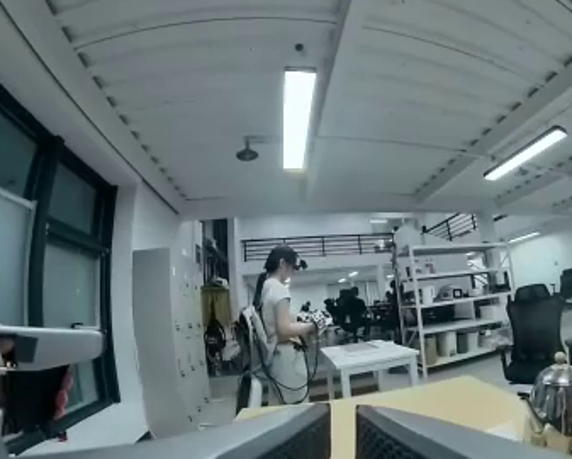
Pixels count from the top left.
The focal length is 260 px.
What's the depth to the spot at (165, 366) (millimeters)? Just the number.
2122

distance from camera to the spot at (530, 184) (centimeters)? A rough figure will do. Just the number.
303

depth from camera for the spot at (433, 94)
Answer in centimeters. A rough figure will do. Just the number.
193

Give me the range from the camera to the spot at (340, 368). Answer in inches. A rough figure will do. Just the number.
55

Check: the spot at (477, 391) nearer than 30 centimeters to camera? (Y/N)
N

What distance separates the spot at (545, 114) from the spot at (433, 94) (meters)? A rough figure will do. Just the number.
1.33

